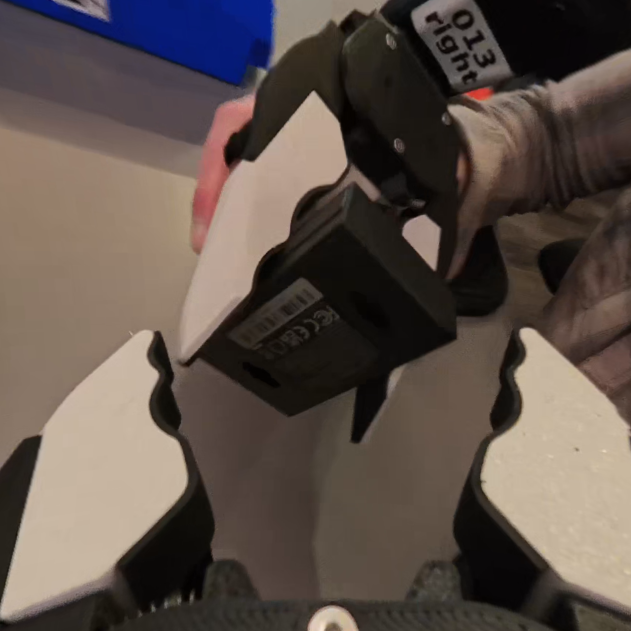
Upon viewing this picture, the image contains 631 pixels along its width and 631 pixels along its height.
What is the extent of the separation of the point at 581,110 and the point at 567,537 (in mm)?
403

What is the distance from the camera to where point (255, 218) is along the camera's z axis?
127 millimetres

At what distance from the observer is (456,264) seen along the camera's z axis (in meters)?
0.358

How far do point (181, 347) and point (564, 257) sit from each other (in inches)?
18.16

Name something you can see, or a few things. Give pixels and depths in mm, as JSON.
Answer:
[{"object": "black switch", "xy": [322, 310], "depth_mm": 126}]

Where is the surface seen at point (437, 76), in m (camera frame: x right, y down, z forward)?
(0.055, -0.104, 0.187)

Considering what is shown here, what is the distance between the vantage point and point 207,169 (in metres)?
0.174

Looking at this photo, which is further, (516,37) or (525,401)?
(516,37)

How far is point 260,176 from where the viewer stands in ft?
0.427

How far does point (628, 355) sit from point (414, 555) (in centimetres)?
22.3

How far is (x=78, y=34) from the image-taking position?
14.46 inches

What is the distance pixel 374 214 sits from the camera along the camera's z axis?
0.393 feet

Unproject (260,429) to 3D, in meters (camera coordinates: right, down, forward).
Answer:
(-0.037, 0.080, 0.272)

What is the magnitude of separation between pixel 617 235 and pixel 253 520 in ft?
1.162

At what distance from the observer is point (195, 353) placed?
0.119 metres

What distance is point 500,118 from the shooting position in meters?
0.363
